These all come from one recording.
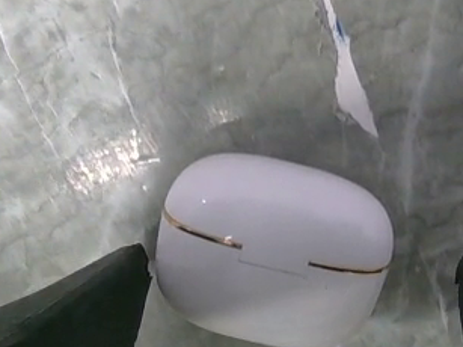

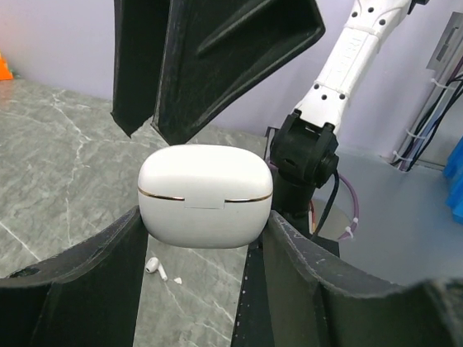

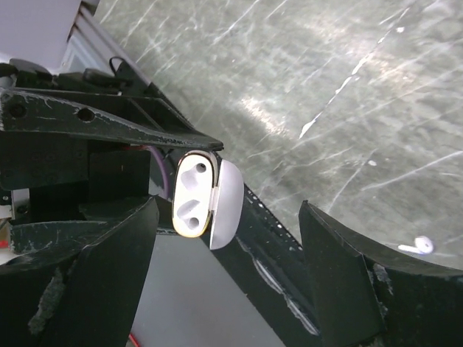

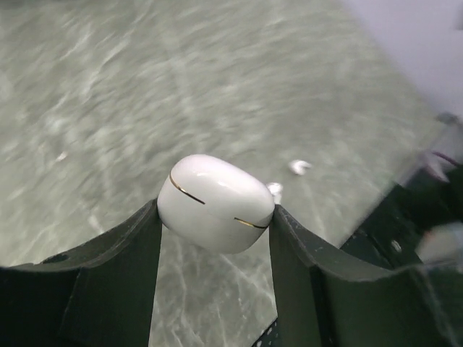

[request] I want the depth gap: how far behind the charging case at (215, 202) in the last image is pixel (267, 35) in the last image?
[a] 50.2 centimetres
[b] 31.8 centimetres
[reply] [b]
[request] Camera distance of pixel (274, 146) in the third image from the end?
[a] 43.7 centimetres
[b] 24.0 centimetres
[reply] [a]
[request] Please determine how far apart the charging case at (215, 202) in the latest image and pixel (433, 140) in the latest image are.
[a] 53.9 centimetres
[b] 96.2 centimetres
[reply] [a]
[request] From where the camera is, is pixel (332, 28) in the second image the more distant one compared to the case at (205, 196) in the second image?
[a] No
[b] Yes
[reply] [b]
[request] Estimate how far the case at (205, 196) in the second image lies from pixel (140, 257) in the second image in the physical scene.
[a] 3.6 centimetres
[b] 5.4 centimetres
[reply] [a]
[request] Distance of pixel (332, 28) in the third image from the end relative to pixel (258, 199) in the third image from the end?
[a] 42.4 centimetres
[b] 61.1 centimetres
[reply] [b]
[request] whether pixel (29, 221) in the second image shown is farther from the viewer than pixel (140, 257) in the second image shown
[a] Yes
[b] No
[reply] [a]
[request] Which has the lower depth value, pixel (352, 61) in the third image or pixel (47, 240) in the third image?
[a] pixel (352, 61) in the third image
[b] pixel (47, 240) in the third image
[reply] [b]
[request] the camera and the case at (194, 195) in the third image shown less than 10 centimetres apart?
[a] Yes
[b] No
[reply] [b]
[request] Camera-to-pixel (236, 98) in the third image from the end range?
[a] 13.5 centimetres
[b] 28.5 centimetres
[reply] [a]
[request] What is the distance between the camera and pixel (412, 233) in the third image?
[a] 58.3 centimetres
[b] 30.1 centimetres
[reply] [b]
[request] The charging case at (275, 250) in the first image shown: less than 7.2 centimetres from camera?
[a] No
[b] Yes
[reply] [a]
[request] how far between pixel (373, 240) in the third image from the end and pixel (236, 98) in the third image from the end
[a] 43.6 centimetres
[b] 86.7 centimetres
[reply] [a]
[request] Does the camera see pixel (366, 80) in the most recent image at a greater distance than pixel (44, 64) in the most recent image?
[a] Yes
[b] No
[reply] [a]
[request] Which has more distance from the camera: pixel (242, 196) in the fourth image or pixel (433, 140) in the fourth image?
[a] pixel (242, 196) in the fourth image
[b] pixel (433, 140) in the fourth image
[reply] [b]
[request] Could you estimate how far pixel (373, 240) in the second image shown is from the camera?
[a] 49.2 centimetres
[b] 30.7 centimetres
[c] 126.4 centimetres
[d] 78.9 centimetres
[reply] [a]
